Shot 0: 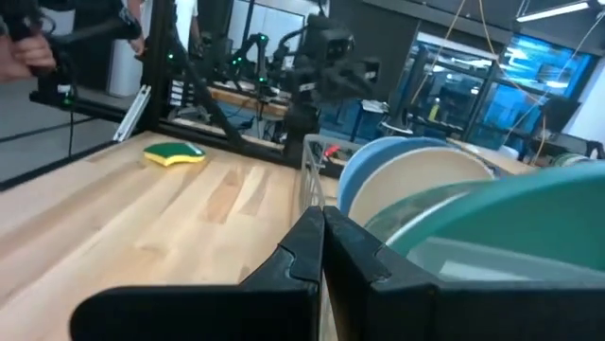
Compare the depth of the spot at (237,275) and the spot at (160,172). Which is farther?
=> the spot at (160,172)
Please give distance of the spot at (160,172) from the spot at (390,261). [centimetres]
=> about 56.1 centimetres
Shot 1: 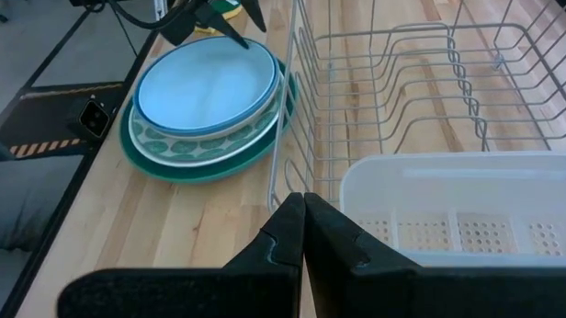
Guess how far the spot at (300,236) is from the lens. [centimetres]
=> about 7.3 centimetres
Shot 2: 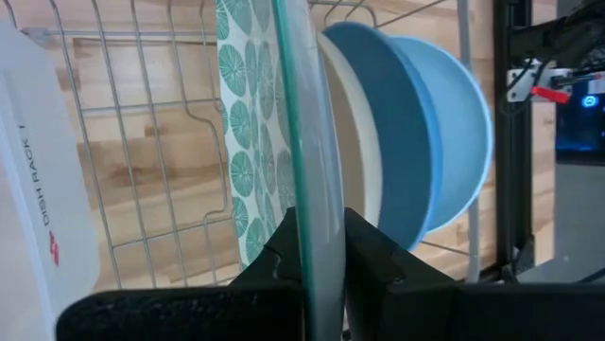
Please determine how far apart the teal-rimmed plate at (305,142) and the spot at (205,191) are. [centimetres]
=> about 27.2 centimetres
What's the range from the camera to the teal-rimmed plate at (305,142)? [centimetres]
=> about 6.7 centimetres
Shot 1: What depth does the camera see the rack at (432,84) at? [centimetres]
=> about 42.1 centimetres
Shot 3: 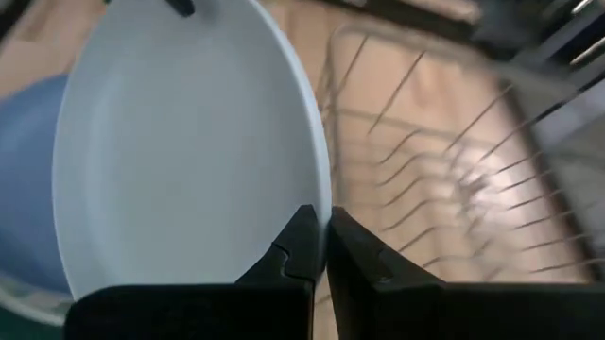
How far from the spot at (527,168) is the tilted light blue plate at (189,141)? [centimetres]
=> about 53.5 centimetres
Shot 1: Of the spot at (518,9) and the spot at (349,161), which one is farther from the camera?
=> the spot at (518,9)
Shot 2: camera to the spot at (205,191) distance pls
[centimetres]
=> about 31.9 centimetres
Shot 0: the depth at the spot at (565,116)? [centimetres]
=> about 352.6 centimetres
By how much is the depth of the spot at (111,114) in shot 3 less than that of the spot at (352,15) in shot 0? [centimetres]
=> 376.2 centimetres
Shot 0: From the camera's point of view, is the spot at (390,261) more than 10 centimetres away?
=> no
